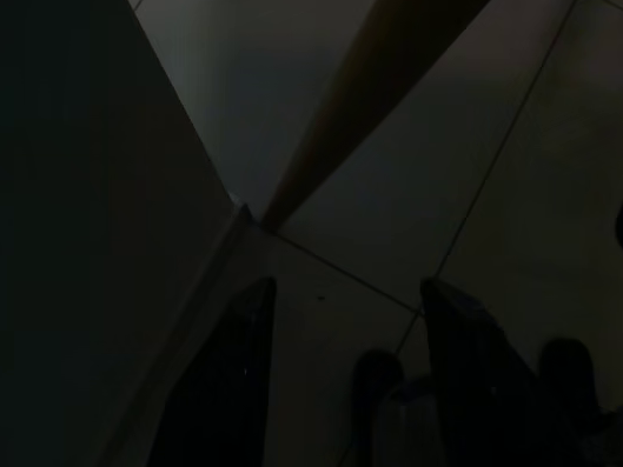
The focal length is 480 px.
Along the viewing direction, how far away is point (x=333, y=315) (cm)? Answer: Approx. 66.1 centimetres
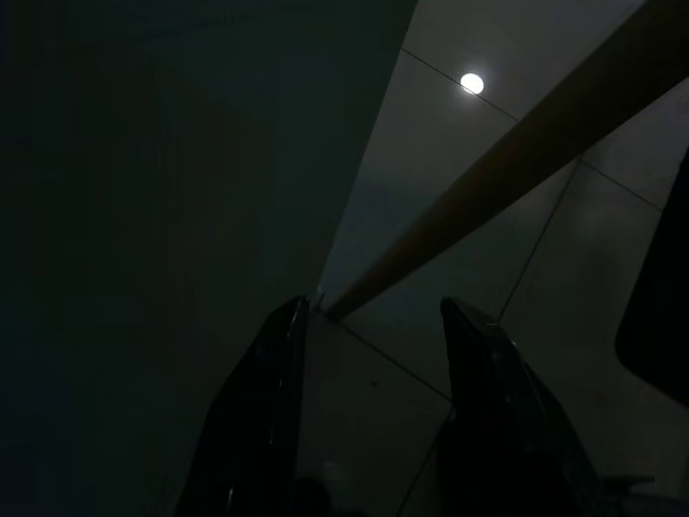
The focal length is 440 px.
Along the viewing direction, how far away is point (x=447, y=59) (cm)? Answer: Approx. 94.4 centimetres
